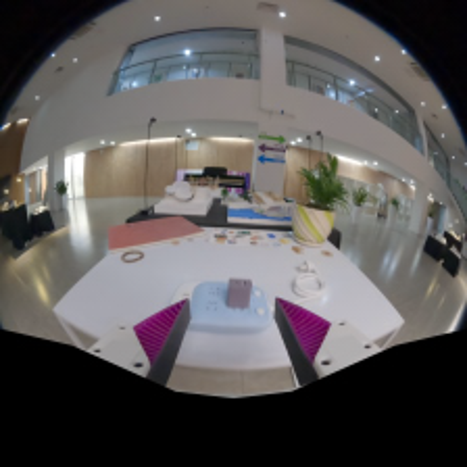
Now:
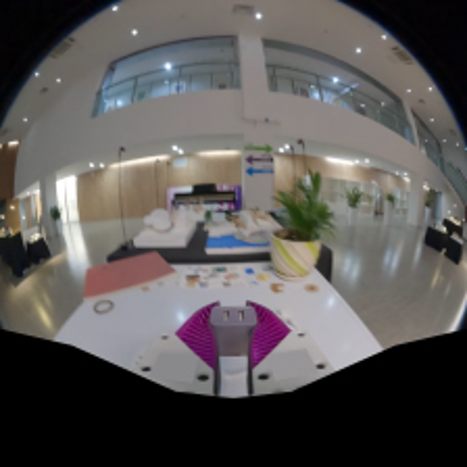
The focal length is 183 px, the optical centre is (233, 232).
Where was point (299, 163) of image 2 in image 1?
[308, 158]
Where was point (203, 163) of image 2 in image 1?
[214, 148]
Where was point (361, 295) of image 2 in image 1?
hidden
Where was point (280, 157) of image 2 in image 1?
[291, 150]
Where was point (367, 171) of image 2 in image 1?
[375, 174]
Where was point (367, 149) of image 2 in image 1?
[378, 151]
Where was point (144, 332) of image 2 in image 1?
[181, 275]
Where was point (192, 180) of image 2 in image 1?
[202, 163]
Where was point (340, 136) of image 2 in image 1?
[352, 136]
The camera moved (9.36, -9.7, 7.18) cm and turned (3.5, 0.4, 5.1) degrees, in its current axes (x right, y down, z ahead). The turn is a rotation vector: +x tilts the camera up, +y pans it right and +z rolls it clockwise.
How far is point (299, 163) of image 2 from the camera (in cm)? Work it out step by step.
Match in image 1: (308, 158)
Lens distortion: too large to triangulate
Depth by eye ≈ 525.5 cm
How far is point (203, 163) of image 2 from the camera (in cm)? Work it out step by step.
Match in image 1: (214, 148)
Lens distortion: too large to triangulate
Depth by eye ≈ 537.4 cm
